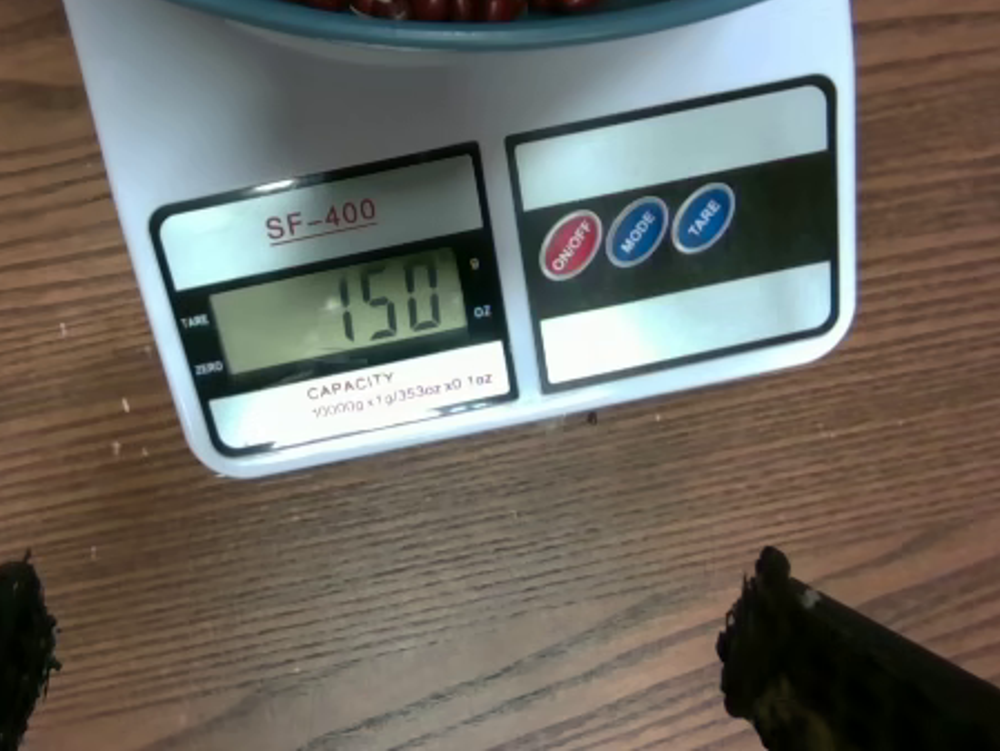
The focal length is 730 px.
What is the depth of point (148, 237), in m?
0.146
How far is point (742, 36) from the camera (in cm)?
14.3
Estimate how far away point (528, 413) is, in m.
0.163
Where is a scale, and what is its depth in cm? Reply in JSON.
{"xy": [464, 246], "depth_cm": 15.1}
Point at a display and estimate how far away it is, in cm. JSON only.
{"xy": [361, 306], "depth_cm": 15.4}
